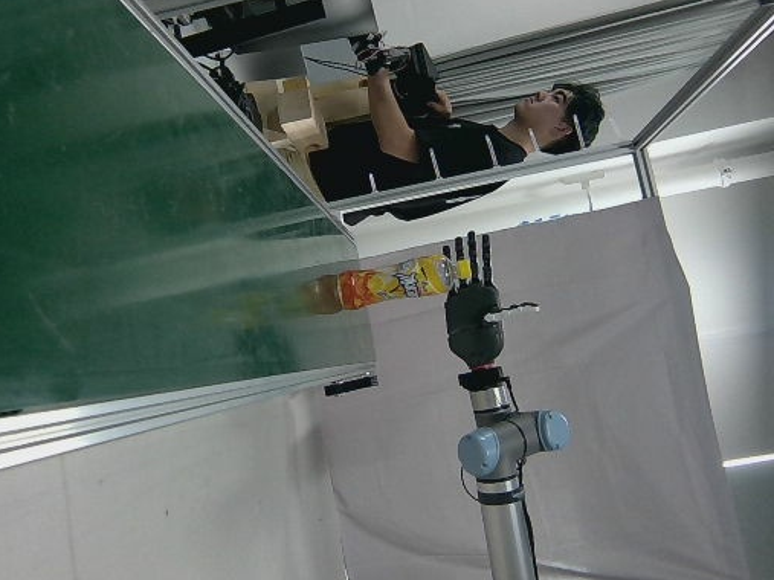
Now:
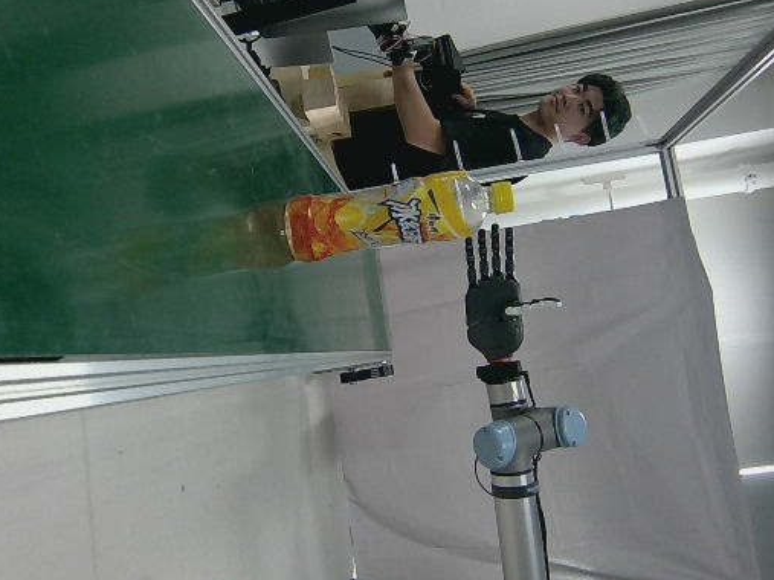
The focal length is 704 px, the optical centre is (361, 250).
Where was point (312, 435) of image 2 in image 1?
[298, 449]
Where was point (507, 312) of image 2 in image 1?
[487, 318]
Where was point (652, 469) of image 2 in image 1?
[638, 468]
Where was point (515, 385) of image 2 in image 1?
[497, 391]
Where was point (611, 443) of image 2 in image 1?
[596, 443]
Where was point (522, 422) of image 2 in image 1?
[506, 427]
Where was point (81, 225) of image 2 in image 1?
[39, 276]
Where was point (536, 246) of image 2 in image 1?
[515, 249]
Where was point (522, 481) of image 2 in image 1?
[507, 487]
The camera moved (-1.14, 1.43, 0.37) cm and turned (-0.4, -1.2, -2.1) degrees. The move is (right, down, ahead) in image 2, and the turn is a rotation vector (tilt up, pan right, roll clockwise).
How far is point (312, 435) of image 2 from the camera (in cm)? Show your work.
Same point in image 1: (298, 449)
Lens distortion: small
With the camera's turn undone = (298, 449) rotated by (0.4, 1.2, 2.1) degrees = (306, 441)
Shift in x = 306 - 312 = -6 px, too small to triangulate
Estimated depth ≈ 152.7 cm
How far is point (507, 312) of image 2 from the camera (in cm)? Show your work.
Same point in image 1: (487, 318)
Lens distortion: small
With the camera's turn undone = (487, 318) rotated by (0.4, 1.2, 2.1) degrees = (500, 318)
Shift in x = 500 - 507 = -7 px, too small to triangulate
Estimated depth ≈ 138.2 cm
